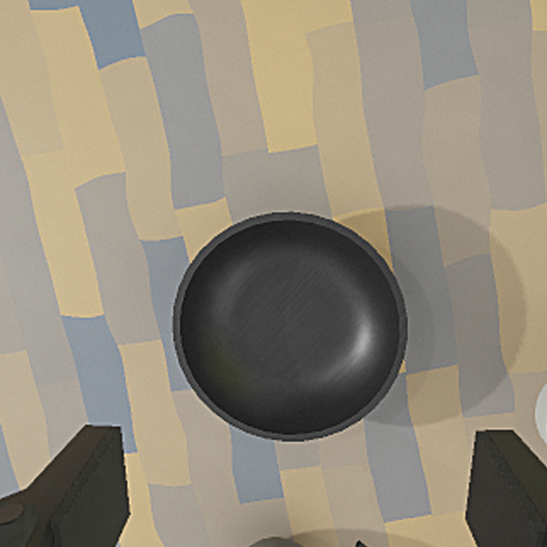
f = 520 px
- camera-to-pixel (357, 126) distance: 21.2 centimeters
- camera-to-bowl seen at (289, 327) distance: 22.2 centimeters
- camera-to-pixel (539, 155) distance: 20.6 centimeters
